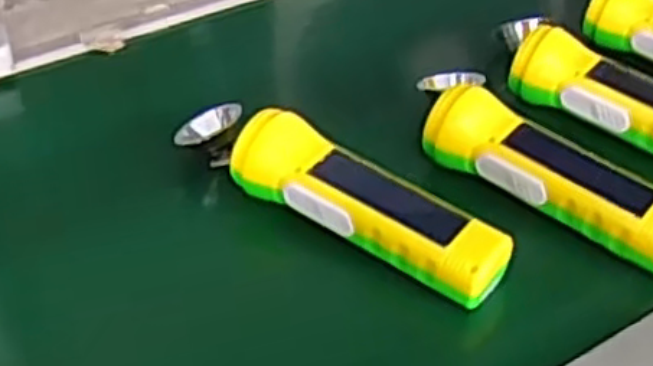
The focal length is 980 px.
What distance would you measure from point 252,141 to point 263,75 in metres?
0.50

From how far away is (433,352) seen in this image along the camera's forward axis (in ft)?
1.88

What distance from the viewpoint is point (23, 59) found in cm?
68.8

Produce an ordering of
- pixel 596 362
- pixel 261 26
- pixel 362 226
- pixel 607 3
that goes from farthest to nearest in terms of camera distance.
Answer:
pixel 261 26, pixel 607 3, pixel 362 226, pixel 596 362

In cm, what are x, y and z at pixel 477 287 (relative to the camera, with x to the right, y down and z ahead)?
(7.9, 5.4, 50.8)

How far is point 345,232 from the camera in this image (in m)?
0.55

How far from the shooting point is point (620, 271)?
55.4cm

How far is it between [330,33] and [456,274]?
1.941 feet

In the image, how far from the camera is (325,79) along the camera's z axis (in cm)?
106.4

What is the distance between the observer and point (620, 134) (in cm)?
61.7

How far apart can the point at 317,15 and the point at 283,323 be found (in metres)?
0.49

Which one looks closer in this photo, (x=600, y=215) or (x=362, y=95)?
(x=600, y=215)

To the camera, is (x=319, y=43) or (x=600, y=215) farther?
(x=319, y=43)

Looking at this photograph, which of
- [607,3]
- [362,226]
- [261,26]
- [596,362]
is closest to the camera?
[596,362]

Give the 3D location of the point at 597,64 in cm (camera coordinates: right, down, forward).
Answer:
(17.9, -7.8, 63.8)

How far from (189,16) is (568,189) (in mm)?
339

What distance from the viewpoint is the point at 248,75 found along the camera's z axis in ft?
3.50

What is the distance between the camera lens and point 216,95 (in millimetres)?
1074

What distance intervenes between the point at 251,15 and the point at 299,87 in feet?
0.30

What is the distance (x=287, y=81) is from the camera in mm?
1064

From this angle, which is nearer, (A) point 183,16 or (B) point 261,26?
(A) point 183,16

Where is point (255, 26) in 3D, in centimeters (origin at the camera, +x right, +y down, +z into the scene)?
(-7.6, -16.8, 105.8)

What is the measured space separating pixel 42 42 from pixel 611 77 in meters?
0.40
